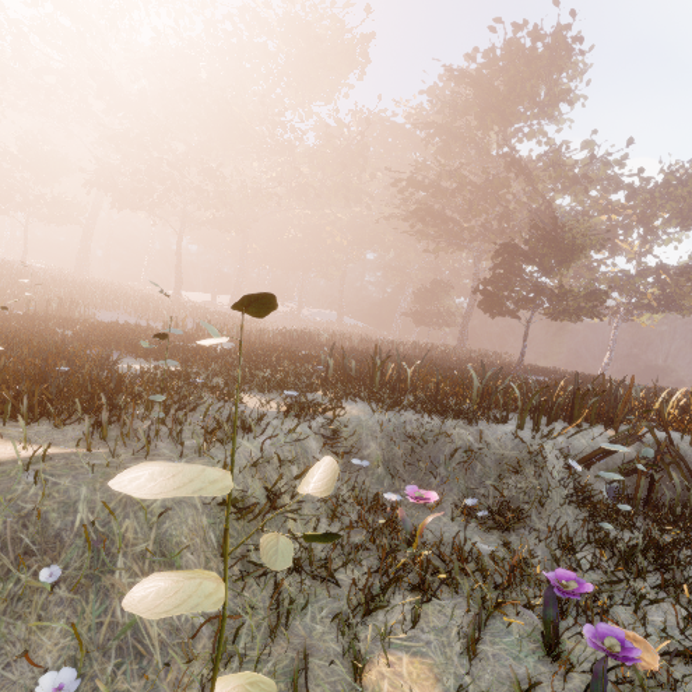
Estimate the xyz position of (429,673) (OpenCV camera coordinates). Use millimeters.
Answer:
(633, 2509, 3313)

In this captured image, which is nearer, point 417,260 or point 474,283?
point 474,283

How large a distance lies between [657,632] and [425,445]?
4069 mm

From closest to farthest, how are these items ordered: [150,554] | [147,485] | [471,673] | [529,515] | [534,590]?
[147,485] → [150,554] → [471,673] → [534,590] → [529,515]

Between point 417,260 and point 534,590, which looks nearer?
point 534,590

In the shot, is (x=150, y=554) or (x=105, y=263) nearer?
(x=150, y=554)

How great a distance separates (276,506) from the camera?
4656 millimetres

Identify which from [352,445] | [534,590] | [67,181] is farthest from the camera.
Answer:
[67,181]

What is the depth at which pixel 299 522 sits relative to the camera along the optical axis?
205 inches

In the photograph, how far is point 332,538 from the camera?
1753 mm

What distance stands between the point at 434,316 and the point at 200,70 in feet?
112

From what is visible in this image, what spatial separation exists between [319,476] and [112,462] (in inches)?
107

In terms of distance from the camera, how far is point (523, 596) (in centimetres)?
464

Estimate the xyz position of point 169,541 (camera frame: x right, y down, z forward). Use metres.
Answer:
(-1.39, 1.54, 3.31)

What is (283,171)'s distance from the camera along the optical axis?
168 feet

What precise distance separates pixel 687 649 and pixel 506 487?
345 cm

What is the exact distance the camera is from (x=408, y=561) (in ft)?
16.3

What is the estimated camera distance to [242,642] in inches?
130

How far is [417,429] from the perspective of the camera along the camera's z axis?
8.11 m

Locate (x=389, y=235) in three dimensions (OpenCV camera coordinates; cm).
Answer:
(543, -1429, 6072)

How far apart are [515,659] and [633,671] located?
101 cm

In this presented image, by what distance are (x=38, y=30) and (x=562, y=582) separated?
56385 millimetres

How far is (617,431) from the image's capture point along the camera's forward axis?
974 cm
